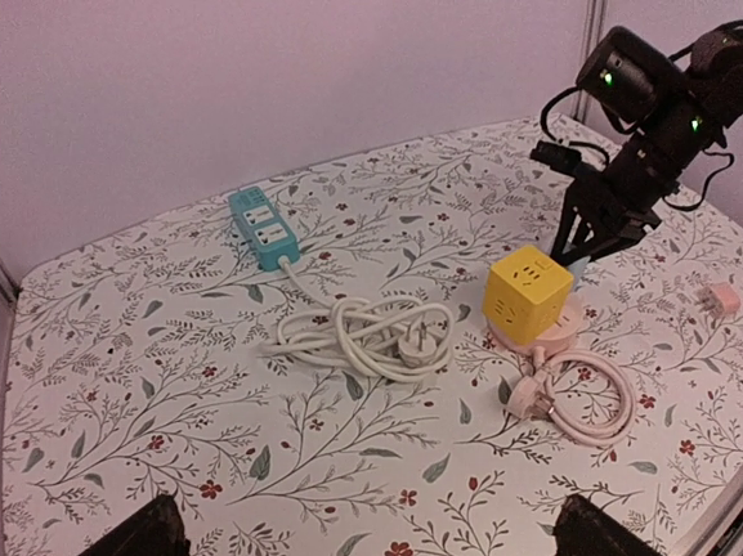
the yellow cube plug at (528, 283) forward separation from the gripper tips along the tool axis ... 276 millimeters
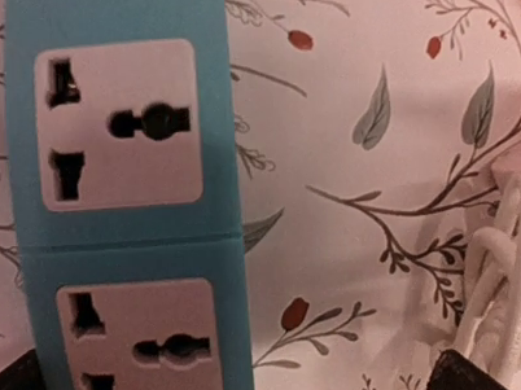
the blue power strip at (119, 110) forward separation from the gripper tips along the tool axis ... 20 millimeters
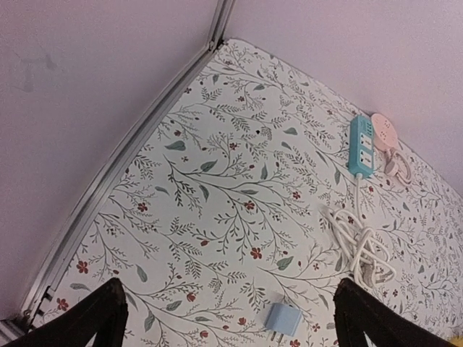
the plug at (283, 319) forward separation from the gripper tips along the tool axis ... 118 millimeters
